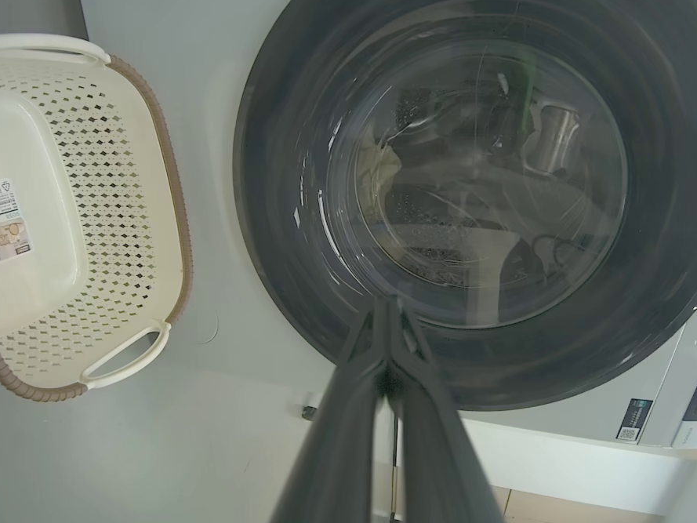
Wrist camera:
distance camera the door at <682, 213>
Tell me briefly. I'd say 12.4 inches.
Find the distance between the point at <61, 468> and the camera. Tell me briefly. The depth is 20.4 inches.
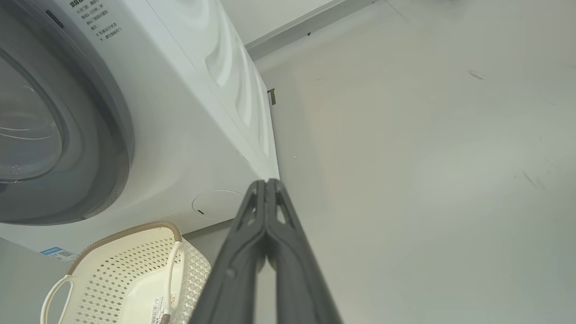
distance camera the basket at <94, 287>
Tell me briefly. I'd say 21.9 inches.
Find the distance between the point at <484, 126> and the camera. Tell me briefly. The depth is 21.7 inches.
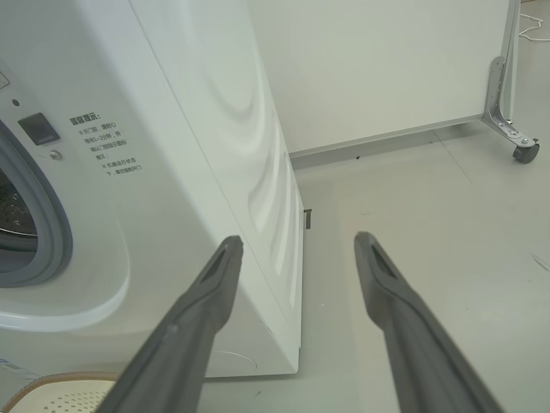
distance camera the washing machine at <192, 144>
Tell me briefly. I'd say 9.6 inches.
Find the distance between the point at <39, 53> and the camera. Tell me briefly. The depth is 6.7 inches.
